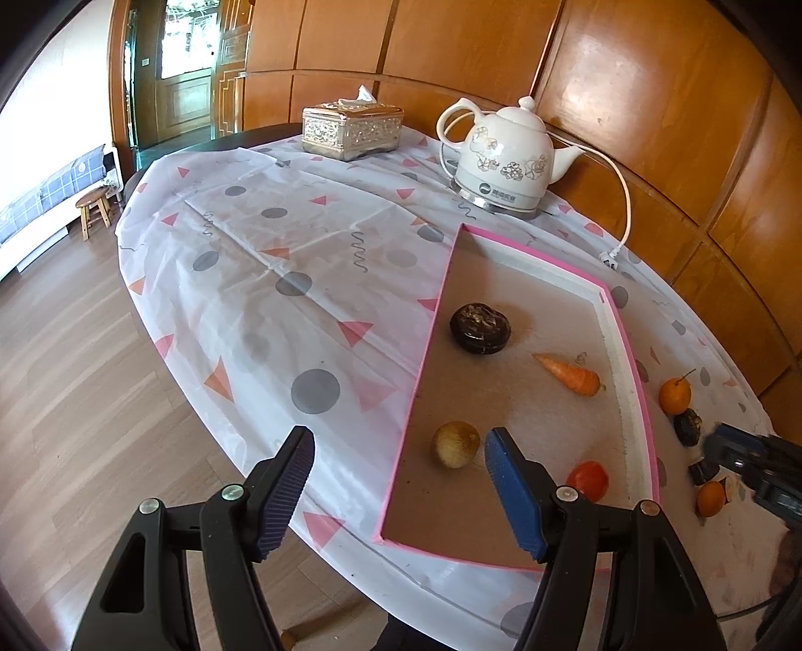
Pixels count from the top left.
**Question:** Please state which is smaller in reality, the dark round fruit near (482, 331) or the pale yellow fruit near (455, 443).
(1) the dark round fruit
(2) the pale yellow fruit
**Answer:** 2

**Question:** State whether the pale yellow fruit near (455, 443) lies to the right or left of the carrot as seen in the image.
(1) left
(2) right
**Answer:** 1

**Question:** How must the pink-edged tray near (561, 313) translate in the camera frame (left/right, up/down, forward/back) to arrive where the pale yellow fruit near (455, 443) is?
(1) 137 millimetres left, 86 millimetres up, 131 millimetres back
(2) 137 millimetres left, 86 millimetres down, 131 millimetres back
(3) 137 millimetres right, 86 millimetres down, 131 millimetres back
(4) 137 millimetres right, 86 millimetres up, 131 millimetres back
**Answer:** 2

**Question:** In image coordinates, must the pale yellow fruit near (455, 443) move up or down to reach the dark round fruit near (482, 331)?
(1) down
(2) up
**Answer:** 2

